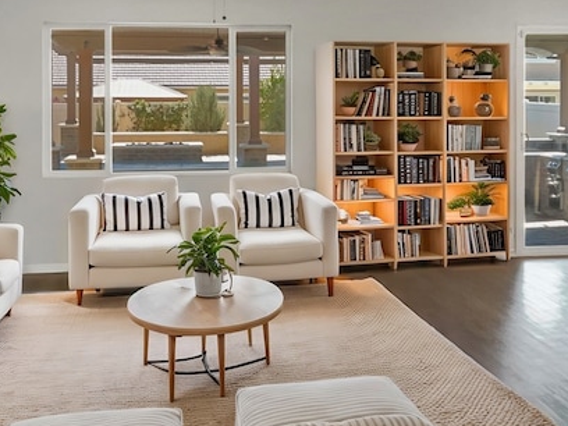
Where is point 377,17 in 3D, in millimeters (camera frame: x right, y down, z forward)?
(896, -1863, 6844)

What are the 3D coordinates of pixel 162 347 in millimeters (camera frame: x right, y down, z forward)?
(-744, 822, 4487)

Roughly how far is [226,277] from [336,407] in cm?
207

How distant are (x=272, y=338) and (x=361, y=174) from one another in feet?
8.31

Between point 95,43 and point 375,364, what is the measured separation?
166 inches

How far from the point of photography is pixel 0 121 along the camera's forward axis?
21.3ft

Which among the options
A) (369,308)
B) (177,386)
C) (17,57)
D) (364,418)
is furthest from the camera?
(17,57)

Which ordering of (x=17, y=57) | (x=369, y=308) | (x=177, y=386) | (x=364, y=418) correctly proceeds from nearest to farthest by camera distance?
(x=364, y=418) → (x=177, y=386) → (x=369, y=308) → (x=17, y=57)

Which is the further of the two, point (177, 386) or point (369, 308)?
point (369, 308)

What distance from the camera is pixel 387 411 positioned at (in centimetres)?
236

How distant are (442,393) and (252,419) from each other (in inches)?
60.7

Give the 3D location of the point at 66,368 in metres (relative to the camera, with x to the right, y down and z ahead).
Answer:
(-1.22, 0.87, 4.13)

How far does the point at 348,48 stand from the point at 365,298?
2497 millimetres

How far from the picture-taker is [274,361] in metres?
4.17

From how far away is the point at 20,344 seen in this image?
455cm

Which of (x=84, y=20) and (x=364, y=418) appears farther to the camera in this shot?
(x=84, y=20)

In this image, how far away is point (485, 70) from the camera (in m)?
6.75

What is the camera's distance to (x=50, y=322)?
16.5ft

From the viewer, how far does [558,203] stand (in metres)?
7.34

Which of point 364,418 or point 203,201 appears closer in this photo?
point 364,418

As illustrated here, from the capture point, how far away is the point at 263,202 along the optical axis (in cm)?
607

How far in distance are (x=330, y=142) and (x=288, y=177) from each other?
1.72 feet

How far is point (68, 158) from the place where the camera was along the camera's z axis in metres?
6.76
